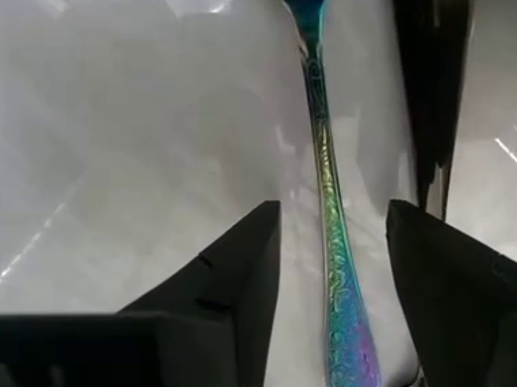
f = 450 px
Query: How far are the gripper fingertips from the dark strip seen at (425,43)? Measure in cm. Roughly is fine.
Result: 5
